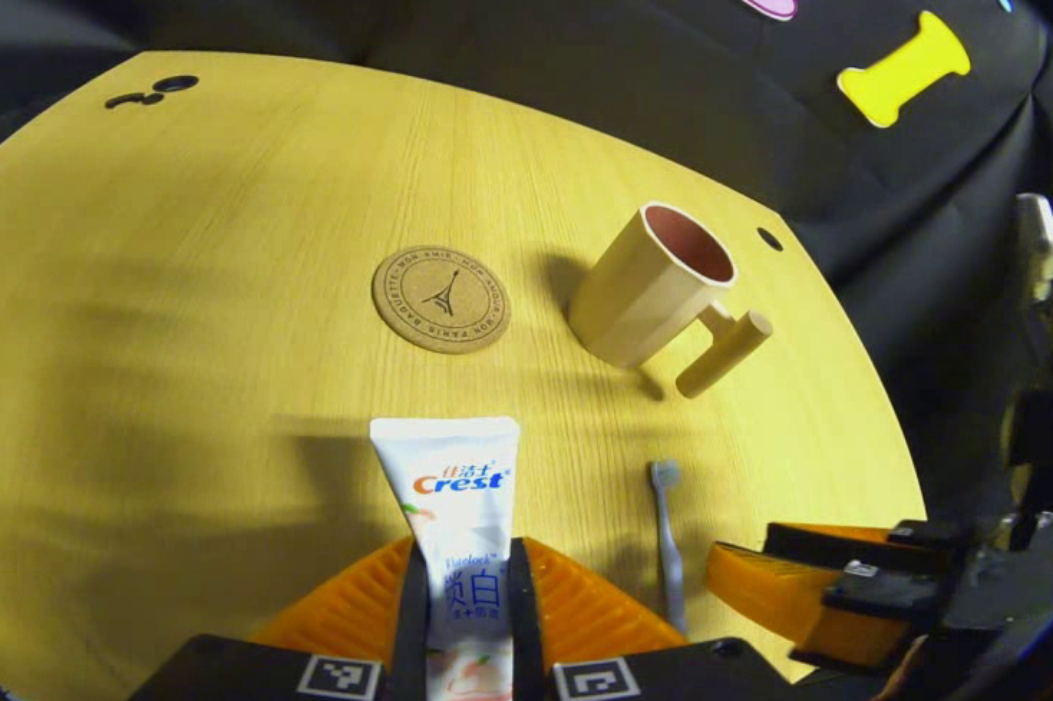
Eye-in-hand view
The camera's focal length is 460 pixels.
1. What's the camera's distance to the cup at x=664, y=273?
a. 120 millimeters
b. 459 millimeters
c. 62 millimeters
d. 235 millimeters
d.
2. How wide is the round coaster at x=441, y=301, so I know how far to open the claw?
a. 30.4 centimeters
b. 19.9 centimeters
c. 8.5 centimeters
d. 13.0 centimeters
c.
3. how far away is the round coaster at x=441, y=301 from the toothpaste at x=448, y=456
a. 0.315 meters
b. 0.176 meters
b.
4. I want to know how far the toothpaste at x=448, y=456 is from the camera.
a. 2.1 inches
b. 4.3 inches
b.
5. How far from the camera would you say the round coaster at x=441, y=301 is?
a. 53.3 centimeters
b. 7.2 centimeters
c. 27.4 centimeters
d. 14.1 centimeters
c.
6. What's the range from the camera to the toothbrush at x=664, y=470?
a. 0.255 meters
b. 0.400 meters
a.
